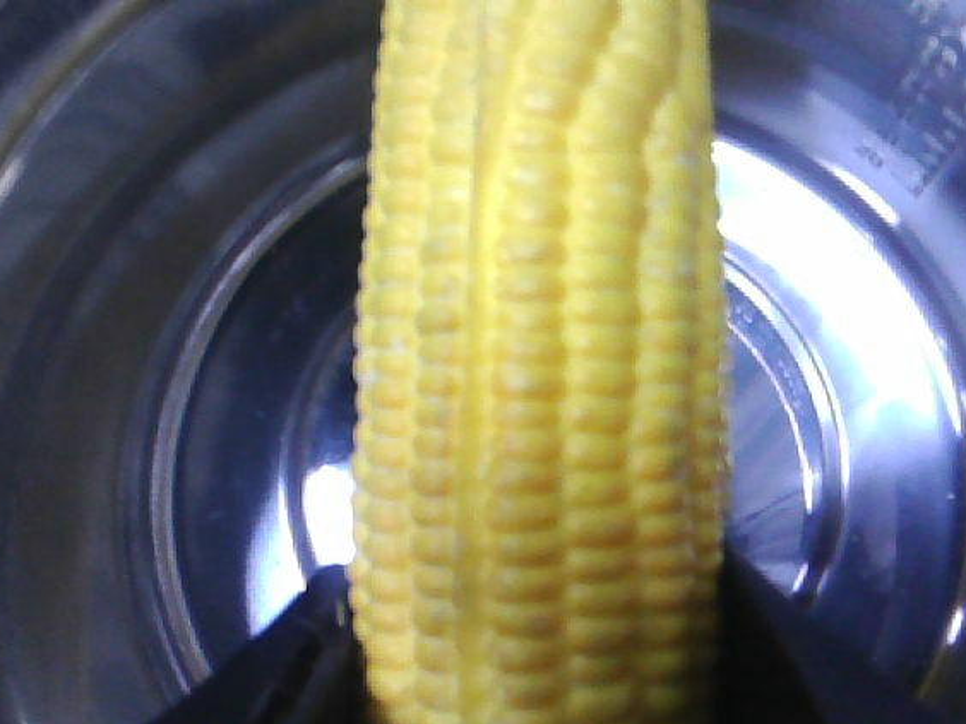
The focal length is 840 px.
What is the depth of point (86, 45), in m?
0.146
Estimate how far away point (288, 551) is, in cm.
19.5
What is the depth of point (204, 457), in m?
0.187
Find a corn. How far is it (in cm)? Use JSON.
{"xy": [542, 462], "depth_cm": 8.4}
